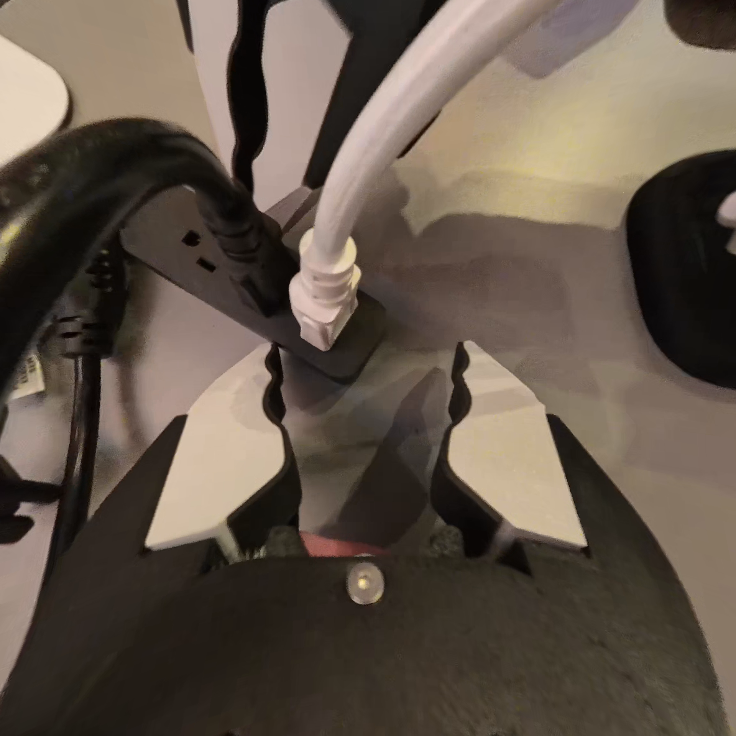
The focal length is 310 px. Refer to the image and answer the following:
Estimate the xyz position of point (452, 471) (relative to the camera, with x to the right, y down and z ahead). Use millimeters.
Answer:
(19, 24, 71)

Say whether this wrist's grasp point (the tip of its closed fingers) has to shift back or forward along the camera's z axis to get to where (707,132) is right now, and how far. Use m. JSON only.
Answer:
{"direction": "forward", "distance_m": 0.040}

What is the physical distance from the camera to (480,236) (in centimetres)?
16.6

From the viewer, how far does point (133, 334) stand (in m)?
0.15

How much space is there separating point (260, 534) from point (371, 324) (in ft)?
0.30

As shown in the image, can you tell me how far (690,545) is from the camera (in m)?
0.14

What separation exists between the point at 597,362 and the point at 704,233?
0.257ft

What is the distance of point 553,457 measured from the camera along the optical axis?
0.244 feet

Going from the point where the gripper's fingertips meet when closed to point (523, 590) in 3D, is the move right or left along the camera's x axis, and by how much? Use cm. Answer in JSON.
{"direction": "right", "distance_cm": 2.4}

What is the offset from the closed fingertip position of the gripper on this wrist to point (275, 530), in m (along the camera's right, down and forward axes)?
(-0.018, 0.042, -0.084)

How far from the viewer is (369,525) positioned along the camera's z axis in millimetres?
140

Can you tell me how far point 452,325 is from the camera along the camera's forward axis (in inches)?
6.20

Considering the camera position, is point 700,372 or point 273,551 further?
point 700,372

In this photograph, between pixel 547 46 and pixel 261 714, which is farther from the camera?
pixel 547 46

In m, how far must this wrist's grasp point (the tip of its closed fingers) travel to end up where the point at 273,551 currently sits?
0.10

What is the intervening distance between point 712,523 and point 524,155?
20.9 centimetres

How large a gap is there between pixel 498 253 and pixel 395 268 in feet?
0.18

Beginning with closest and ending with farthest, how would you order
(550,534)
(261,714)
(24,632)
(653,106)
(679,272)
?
(261,714) → (550,534) → (24,632) → (679,272) → (653,106)

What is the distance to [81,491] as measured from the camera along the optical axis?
123 millimetres

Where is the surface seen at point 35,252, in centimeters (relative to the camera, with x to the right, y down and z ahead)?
(-3.5, -1.2, 3.2)

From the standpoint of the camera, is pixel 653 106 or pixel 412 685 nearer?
pixel 412 685

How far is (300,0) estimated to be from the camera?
7.0 cm

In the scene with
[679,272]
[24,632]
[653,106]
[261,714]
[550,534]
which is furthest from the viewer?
[653,106]

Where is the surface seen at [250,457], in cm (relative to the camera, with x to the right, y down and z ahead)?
(-2.8, 2.2, 7.4)

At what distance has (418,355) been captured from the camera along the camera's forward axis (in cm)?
15.4

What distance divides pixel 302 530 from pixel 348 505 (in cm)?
2.3
